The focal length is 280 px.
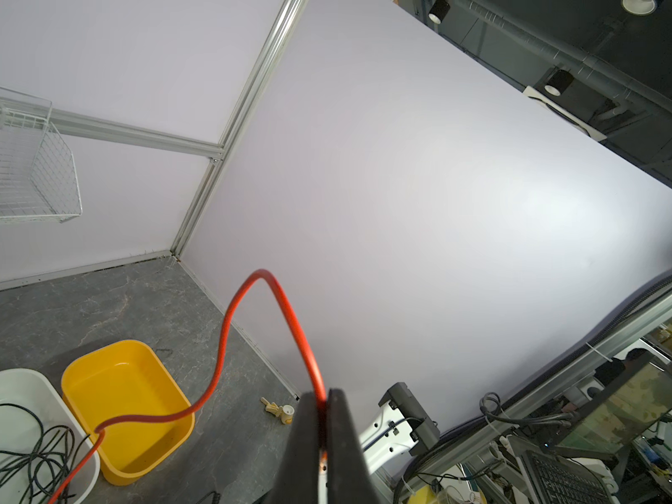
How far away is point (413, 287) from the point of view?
2.490ft

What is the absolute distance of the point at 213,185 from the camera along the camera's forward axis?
3.006ft

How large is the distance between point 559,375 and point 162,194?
109.1 cm

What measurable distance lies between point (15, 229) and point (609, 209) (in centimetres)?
123.1

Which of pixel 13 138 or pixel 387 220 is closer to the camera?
pixel 13 138

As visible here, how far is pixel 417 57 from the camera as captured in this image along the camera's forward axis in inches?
26.65

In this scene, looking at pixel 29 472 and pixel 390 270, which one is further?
pixel 390 270

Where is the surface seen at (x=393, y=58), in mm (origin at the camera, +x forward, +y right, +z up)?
(695, 138, 440)

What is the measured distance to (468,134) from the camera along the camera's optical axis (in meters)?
0.668

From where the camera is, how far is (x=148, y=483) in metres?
0.507

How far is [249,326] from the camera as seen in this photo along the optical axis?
0.923 meters

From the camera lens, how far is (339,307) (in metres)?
0.837

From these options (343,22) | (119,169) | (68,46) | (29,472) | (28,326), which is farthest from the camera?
(343,22)

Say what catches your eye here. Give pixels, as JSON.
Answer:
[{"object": "red cable", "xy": [262, 273]}]

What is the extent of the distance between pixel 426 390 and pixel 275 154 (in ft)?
2.476

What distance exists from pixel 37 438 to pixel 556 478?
39.77 inches

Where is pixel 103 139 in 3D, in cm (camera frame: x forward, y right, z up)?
(56.9, -49.9, 22.6)

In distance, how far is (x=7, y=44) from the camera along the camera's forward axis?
15.17 inches
